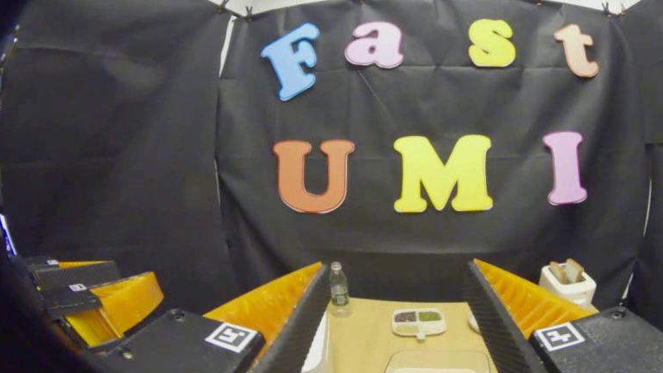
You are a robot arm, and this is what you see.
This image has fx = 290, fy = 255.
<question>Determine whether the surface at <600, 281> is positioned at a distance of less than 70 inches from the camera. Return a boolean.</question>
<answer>true</answer>
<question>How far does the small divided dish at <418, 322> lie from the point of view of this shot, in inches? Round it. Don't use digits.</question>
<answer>thirty inches</answer>
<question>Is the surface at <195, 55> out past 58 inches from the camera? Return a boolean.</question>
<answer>false</answer>
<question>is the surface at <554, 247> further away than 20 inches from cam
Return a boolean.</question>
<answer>true</answer>
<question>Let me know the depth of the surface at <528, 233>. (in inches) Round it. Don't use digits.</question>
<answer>thirty-three inches</answer>
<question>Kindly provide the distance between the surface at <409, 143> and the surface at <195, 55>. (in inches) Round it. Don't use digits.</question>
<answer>thirty-nine inches</answer>
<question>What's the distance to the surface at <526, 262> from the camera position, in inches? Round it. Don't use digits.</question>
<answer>thirty-three inches</answer>
